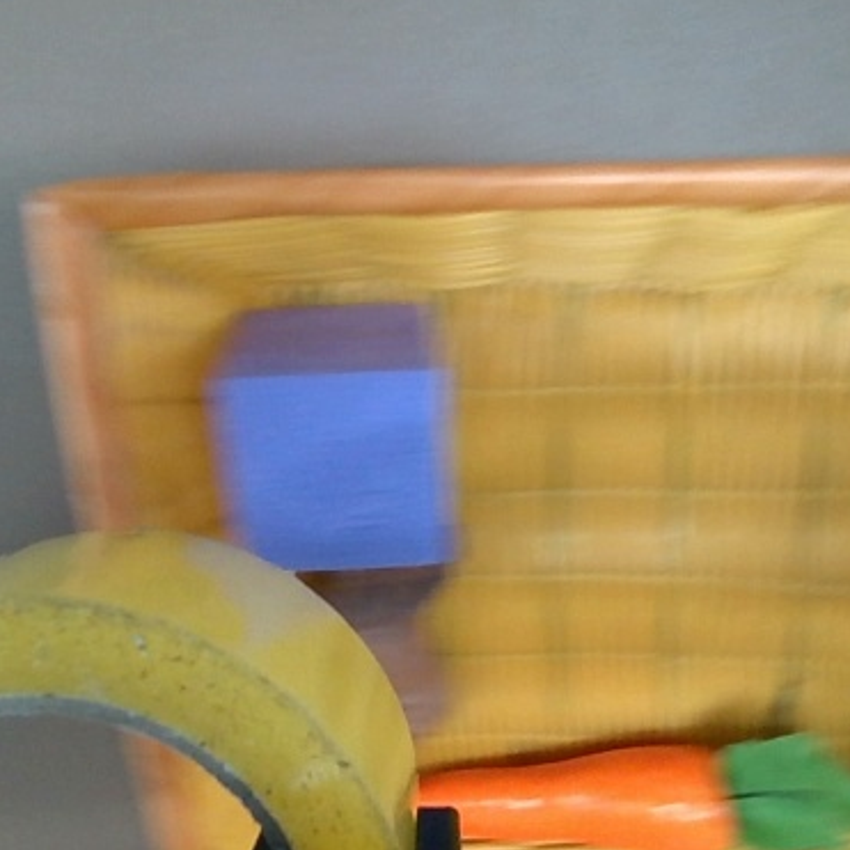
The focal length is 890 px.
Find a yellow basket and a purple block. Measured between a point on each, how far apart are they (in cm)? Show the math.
Yellow basket: pixel (729, 374), depth ≈ 29.9 cm
Purple block: pixel (328, 392), depth ≈ 23.0 cm
Difference across the image ≈ 12.9 cm
Depth difference = 29.9 − 23.0 = 6.9 cm
Straight-line distance = √(difference across the image² + depth difference²) = √(12.9² + 6.9²) = 14.6 cm
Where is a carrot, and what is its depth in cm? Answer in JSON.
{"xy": [654, 800], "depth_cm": 32.8}
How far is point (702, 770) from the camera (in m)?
0.330
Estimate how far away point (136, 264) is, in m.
0.238
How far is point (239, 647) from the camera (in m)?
0.120
